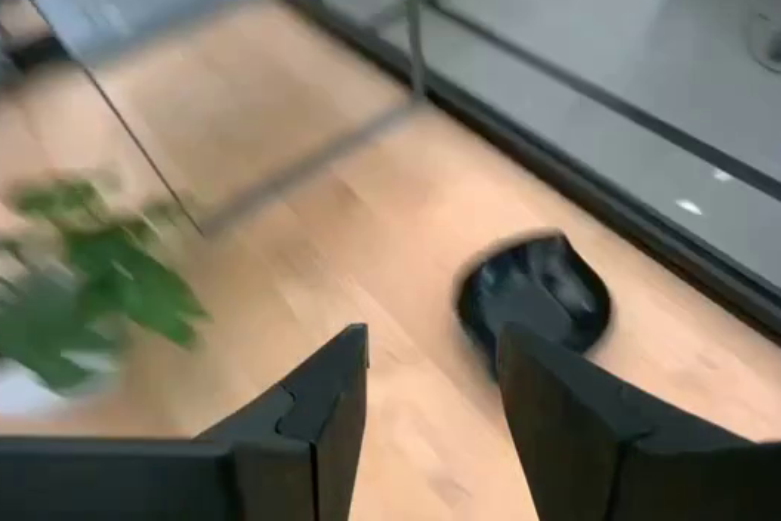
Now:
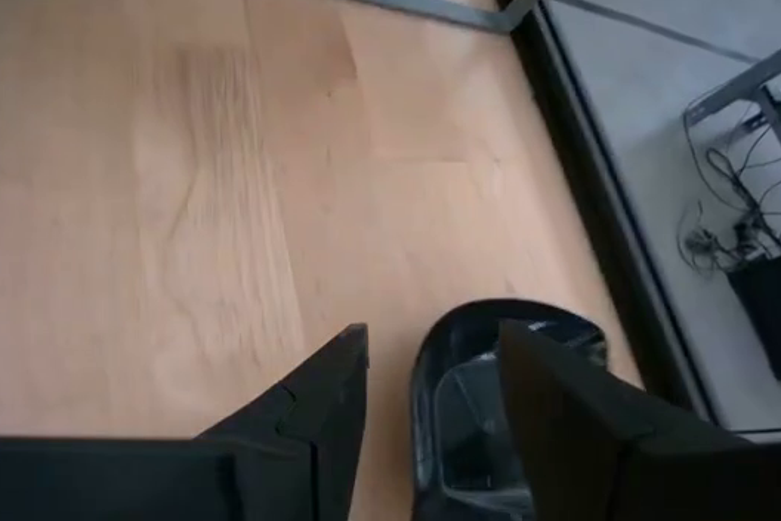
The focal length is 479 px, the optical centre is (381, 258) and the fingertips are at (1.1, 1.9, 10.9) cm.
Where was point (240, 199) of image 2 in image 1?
[338, 289]
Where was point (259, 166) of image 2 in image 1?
[338, 270]
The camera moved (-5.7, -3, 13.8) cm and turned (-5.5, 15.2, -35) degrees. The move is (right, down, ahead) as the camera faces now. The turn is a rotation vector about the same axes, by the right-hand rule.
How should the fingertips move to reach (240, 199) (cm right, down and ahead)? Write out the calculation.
Match in image 1: (338, 289)
Lens distortion: small
With the camera's turn undone = (338, 289) rotated by (5.5, -15.2, 35) degrees = (215, 174)
Disparity in x = 215 − 240 = -25 px
Pixels from centre = 215 − 381 = -166 px
Depth = (focal length × move right − pixels from centre × move ahead) ÷ disparity = (479 × (-5.7) − (-166) × 13.8) ÷ (-25) = (-2730.3 − (-2290.8)) ÷ (-25) = -439.5 ÷ (-25) = 17.6 cm
Right of the camera = (x − centre x) × depth ÷ focal length = (240 − 381) × 17.6 ÷ 479 = -5.2 cm
Down from the camera = (y − centre y) × depth ÷ focal length = (199 − 258) × 17.6 ÷ 479 = -2.2 cm
From the fingertips = (right, down, depth) − fingertips = (-5.2, -2.2, 17.6) − (1.1, 1.9, 10.9) = (-6.3, -4.1, 6.7) cm
Between the fingers? no
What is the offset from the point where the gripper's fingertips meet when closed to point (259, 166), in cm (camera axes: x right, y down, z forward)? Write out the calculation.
Match in image 1: (338, 270)
Lens distortion: small
With the camera's turn undone = (338, 270) rotated by (5.5, -15.2, 35) degrees = (226, 158)
Disparity in x = 226 − 259 = -33 px
Pixels from centre = 226 − 381 = -155 px
Depth = (focal length × move right − pixels from centre × move ahead) ÷ disparity = (479 × (-5.7) − (-155) × 13.8) ÷ (-33) = (-2730.3 − (-2139)) ÷ (-33) = -591.3 ÷ (-33) = 17.9 cm
Right of the camera = (x − centre x) × depth ÷ focal length = (259 − 381) × 17.9 ÷ 479 = -4.6 cm
Down from the camera = (y − centre y) × depth ÷ focal length = (166 − 258) × 17.9 ÷ 479 = -3.4 cm
From the fingertips = (right, down, depth) − fingertips = (-4.6, -3.4, 17.9) − (1.1, 1.9, 10.9) = (-5.7, -5.3, 7.0) cm
Between the fingers? no
